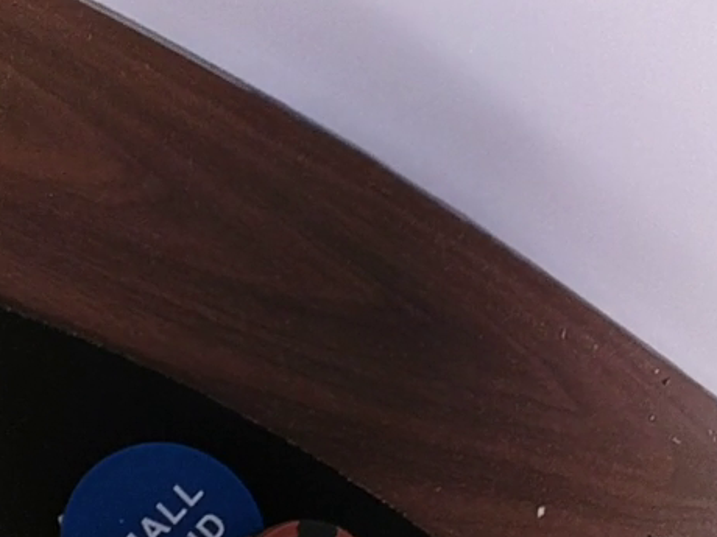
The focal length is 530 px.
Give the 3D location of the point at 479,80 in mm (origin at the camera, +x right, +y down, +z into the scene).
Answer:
(38, -61, 161)

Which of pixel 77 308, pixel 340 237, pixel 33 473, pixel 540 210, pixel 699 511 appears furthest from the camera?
pixel 699 511

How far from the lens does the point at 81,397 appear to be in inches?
4.21

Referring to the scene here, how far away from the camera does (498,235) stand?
21.4cm

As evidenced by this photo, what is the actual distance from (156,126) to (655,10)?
15.0 centimetres

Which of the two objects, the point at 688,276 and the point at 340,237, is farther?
the point at 688,276

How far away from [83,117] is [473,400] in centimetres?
15.0

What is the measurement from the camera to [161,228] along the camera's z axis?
13.6 centimetres

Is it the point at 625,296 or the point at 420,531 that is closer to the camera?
the point at 420,531

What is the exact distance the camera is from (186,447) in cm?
11.3

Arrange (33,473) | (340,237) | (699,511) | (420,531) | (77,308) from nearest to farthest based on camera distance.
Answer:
(33,473)
(77,308)
(420,531)
(340,237)
(699,511)

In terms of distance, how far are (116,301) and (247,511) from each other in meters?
0.06

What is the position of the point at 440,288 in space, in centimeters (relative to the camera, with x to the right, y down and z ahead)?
(2.8, 0.7, 18.0)

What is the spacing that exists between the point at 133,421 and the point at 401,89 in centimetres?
12.9

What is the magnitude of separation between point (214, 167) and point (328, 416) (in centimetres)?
7.9

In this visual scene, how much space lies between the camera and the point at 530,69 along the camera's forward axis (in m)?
0.15

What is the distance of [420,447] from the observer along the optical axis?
15.1cm

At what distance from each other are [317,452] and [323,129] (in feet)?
0.36

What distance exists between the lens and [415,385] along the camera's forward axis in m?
0.16

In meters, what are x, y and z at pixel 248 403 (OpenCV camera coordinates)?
(-0.028, 0.034, 0.130)

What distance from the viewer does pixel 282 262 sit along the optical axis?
15.2 cm

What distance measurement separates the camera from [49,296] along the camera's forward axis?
0.11 metres

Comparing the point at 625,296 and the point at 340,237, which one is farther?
the point at 625,296
